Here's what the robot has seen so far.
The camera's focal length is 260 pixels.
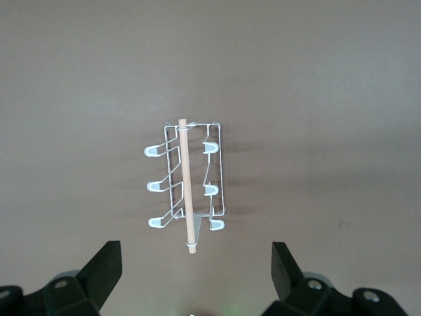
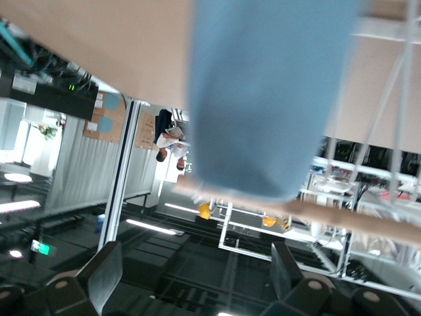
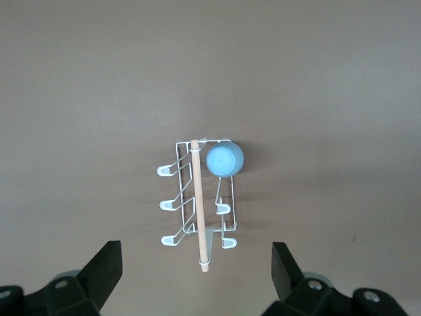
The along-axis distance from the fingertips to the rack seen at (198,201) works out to 0.29 m.
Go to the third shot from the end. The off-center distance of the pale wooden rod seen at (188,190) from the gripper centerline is 0.03 m left.
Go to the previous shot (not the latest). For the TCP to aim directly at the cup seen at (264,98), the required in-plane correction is 0.04 m right and 0.10 m up.
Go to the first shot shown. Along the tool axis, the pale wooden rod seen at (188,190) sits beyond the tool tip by 0.29 m.
